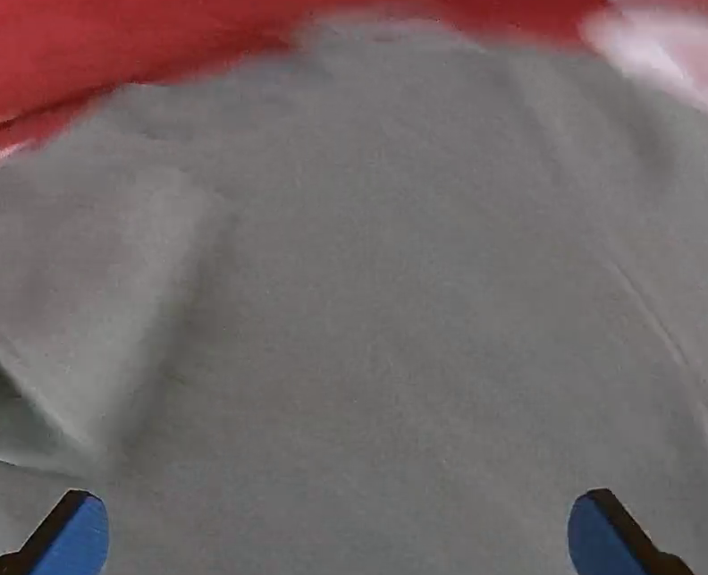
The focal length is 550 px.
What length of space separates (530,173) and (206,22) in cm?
22.9

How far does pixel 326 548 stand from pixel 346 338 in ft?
0.25

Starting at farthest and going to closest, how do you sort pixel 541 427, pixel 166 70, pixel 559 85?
pixel 166 70
pixel 559 85
pixel 541 427

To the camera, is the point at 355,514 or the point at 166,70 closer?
the point at 355,514

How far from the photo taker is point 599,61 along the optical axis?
0.23 meters

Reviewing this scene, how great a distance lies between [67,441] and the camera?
0.682 feet

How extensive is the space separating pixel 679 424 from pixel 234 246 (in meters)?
0.19

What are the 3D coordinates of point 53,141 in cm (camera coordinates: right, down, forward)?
(-18.5, -9.5, 29.8)

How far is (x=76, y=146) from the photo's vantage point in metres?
0.29

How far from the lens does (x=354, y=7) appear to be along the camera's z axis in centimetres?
28.1

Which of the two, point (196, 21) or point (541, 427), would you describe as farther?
point (196, 21)

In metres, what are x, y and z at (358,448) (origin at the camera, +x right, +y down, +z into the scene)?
(0.002, 0.055, 0.183)

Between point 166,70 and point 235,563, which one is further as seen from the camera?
point 166,70

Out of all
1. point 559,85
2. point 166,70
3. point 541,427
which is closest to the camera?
point 541,427

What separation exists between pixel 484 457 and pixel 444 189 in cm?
10.5

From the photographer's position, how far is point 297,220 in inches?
8.95

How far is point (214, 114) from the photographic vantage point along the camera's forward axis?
0.27 m

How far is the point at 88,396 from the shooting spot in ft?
0.68

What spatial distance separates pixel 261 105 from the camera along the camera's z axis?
26.1 centimetres

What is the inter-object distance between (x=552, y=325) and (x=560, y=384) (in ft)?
0.07

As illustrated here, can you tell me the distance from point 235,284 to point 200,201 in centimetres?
4.9

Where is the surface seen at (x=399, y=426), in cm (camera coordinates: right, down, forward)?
(1.6, 4.7, 18.3)

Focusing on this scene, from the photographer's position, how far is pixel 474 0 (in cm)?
26.9
